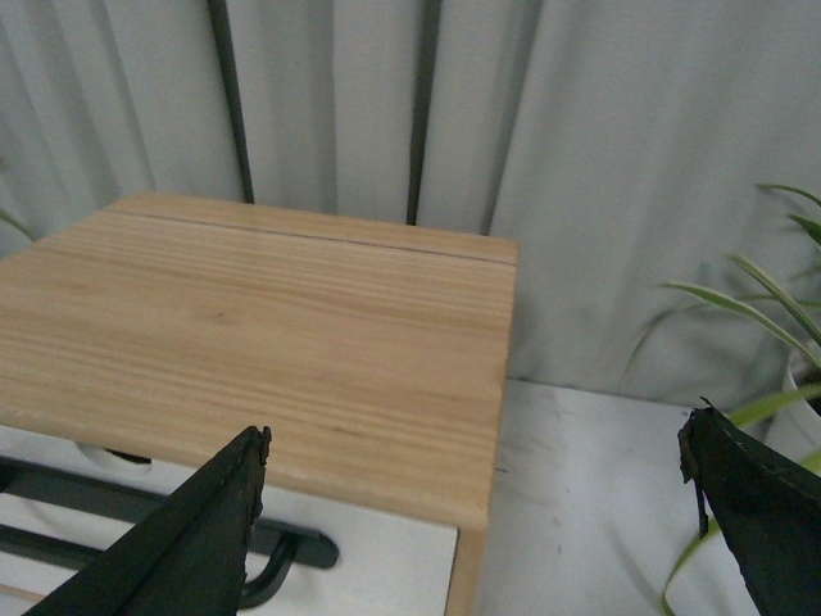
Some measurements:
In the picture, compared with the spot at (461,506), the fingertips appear higher.
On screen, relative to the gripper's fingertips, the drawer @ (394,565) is lower.
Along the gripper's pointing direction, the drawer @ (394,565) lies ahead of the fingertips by 6.8 cm.
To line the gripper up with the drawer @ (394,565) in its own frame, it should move 1.6 cm to the left and 14.6 cm down.
